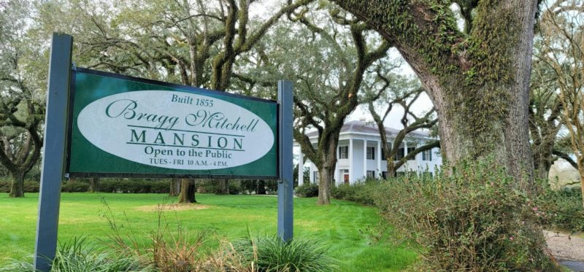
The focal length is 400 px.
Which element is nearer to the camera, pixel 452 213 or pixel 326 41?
pixel 452 213

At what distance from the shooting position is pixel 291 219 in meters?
4.29

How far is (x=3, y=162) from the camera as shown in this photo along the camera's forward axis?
21406 mm

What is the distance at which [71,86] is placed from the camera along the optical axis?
3.15 meters

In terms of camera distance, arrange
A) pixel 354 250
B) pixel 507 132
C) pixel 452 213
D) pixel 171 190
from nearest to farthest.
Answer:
pixel 452 213
pixel 507 132
pixel 354 250
pixel 171 190

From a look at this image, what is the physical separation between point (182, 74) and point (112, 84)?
46.9 ft

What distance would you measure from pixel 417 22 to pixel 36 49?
46.5ft

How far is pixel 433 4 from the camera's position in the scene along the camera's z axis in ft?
18.3

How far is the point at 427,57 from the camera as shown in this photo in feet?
18.1

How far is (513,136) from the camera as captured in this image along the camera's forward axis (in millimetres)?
5082

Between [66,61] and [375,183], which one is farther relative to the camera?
[375,183]

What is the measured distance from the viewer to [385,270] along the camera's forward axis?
17.1 feet

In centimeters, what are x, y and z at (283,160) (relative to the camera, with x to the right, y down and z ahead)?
(-9, 26, 433)

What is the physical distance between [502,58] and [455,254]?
271 cm

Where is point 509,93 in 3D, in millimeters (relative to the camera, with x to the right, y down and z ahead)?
(2803, -547, 5117)

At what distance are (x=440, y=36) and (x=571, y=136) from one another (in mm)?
8389

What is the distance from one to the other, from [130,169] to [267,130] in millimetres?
1473

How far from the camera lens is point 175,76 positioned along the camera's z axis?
18.1 metres

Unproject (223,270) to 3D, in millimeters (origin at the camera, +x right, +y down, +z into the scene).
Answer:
(-549, 1087, 3189)

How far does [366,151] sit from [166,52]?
2059 centimetres

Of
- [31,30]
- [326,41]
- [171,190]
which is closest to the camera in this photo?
[31,30]

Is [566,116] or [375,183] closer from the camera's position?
[566,116]

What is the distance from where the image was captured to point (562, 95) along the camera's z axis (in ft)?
35.1
